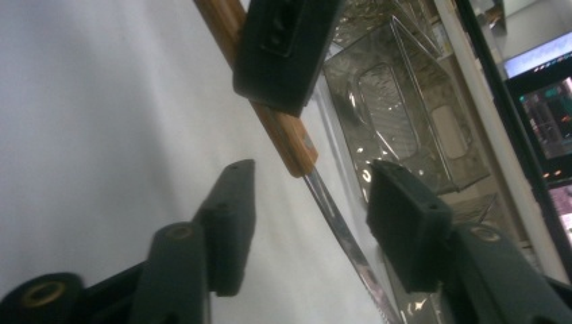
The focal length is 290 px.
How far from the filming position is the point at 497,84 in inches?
38.51

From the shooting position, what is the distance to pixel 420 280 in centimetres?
7.5

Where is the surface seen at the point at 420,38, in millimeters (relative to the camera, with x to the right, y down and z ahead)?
(171, -157, 370)

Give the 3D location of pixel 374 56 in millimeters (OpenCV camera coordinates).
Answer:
(75, -90, 249)

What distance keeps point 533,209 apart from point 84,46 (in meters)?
1.558

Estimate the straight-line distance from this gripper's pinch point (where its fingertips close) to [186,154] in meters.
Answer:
0.065

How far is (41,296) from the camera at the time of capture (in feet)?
0.160

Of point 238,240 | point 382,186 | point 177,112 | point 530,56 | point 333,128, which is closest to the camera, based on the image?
point 238,240

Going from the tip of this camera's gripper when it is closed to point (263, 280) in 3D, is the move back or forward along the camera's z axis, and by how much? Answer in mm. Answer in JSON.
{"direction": "forward", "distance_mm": 41}

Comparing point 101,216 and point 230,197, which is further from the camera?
point 101,216

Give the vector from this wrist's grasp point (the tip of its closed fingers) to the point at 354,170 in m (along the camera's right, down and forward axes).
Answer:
(0.054, 0.001, 0.156)

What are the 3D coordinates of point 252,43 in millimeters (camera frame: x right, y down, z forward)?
(-7, -27, 67)

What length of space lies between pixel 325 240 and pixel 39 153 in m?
0.164

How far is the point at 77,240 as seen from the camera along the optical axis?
99mm

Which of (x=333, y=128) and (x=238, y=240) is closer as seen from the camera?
(x=238, y=240)

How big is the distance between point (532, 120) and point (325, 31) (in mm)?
1723

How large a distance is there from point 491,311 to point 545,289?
0.036 ft

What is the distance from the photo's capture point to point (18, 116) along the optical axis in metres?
0.098

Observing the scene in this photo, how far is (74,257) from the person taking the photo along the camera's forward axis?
0.097m

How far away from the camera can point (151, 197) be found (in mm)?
123

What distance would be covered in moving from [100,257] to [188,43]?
0.394ft

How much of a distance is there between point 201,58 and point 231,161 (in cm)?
6.4

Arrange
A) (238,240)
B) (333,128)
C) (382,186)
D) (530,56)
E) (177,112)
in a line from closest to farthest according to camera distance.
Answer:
(238,240) < (382,186) < (177,112) < (333,128) < (530,56)

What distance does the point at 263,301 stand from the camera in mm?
149

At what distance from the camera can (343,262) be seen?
21.1 cm

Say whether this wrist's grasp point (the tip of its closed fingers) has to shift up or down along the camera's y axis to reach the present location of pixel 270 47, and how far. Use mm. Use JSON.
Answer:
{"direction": "up", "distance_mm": 33}

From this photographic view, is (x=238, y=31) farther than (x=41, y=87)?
No
